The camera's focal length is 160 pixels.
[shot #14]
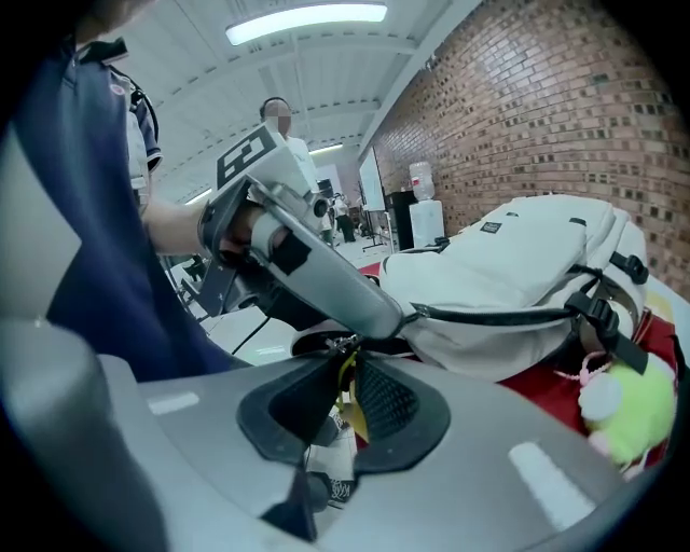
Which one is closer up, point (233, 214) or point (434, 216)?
point (233, 214)
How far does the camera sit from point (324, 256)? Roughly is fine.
100 millimetres
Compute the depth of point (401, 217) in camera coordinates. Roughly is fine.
2247 millimetres
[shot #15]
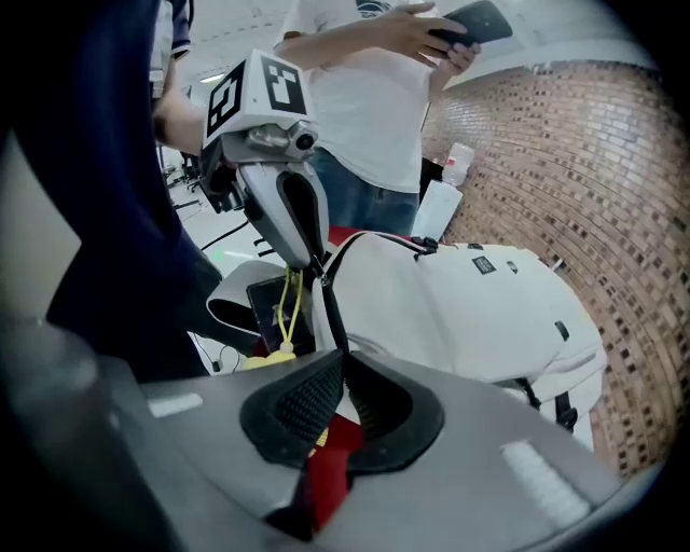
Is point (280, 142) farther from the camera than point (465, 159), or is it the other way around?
point (465, 159)
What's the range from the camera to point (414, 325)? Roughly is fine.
171 millimetres
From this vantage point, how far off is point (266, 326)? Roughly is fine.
143 millimetres
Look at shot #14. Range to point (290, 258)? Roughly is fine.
101 millimetres
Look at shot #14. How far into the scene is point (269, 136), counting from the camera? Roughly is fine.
102 millimetres
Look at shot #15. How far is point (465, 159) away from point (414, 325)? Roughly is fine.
1926 millimetres
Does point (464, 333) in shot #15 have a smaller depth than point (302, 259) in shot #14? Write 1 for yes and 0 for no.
0
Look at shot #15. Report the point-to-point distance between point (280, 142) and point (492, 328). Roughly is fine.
294 millimetres
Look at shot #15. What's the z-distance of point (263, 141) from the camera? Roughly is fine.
103 millimetres
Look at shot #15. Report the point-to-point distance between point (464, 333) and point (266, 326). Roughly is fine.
208 millimetres
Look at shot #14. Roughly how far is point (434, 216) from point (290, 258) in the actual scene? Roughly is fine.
1995 millimetres
